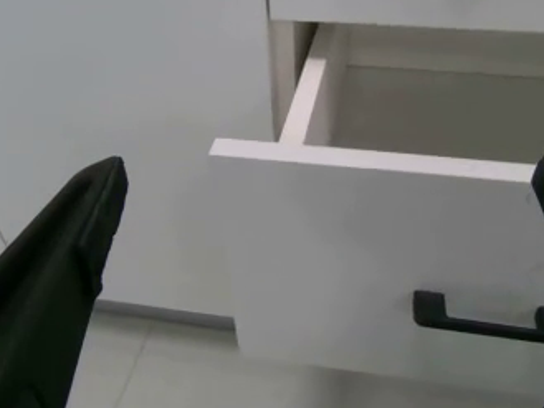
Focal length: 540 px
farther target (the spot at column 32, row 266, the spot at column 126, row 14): The spot at column 126, row 14
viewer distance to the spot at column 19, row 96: 56.2 cm
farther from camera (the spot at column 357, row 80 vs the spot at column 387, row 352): The spot at column 357, row 80
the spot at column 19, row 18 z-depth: 50.6 cm
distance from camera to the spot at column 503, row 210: 29.9 cm
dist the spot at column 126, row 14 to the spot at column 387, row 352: 36.4 cm
